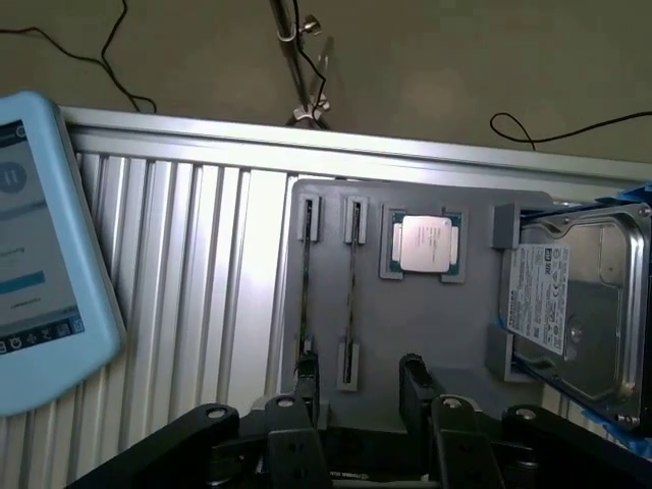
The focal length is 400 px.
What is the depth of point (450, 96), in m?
1.21
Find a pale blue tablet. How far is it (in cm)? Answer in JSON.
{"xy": [62, 328], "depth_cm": 29.6}
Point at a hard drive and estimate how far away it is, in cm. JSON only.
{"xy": [576, 275], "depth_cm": 21.0}
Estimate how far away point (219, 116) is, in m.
1.22
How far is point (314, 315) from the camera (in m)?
0.32
